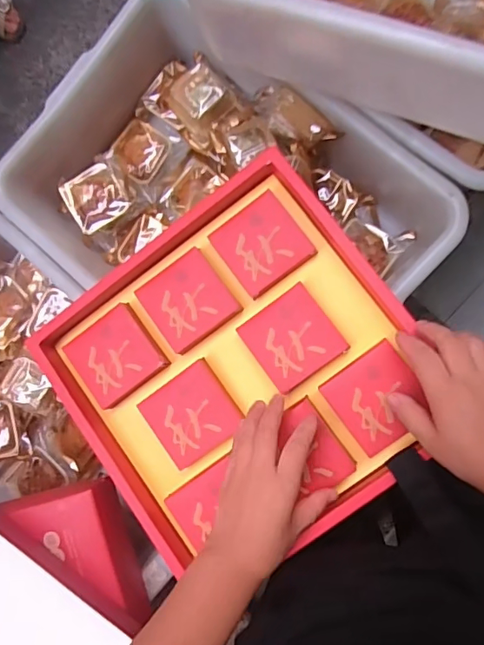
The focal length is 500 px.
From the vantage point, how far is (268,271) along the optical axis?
0.530 meters

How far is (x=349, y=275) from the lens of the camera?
0.526 meters

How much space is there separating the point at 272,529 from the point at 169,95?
1.916 ft

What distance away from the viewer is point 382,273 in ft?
2.155

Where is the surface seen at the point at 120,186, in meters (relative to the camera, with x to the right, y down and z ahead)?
(-0.170, -0.190, 0.698)

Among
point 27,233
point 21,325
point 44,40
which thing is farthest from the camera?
point 44,40

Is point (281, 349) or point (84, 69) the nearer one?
point (281, 349)

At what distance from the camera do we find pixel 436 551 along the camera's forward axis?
0.354 meters

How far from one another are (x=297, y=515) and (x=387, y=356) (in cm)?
17.8

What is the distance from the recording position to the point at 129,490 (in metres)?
0.532

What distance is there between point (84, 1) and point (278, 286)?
1.405m

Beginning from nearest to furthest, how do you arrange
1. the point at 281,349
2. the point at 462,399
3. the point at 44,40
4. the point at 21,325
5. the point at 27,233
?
the point at 462,399 → the point at 281,349 → the point at 27,233 → the point at 21,325 → the point at 44,40

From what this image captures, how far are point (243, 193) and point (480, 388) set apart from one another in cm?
31.2

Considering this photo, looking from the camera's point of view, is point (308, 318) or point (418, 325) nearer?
point (418, 325)

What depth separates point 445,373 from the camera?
41.5 cm

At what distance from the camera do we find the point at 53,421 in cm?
70.7

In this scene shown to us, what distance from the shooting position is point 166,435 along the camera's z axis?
1.744ft

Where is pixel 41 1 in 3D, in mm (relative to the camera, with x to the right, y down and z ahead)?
(-589, -943, 1471)

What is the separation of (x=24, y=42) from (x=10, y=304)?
47.80 inches

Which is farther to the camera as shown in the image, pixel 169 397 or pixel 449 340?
pixel 169 397

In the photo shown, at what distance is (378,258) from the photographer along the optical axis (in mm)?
660

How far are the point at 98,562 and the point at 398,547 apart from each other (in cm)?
32.1

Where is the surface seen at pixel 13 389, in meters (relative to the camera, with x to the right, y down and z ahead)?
(-0.314, 0.092, 0.687)
